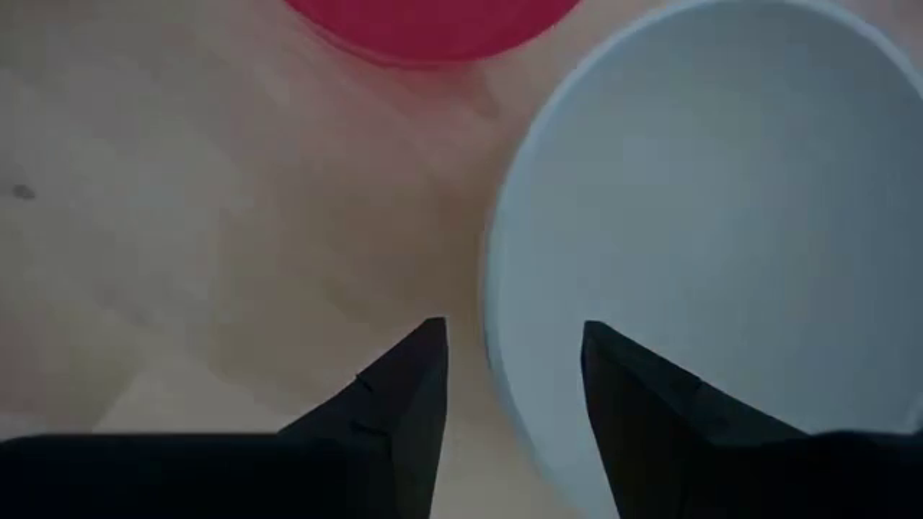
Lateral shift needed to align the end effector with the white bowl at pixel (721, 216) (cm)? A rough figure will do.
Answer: 8 centimeters to the right
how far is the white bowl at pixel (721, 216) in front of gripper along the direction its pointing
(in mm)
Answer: about 61 millimeters
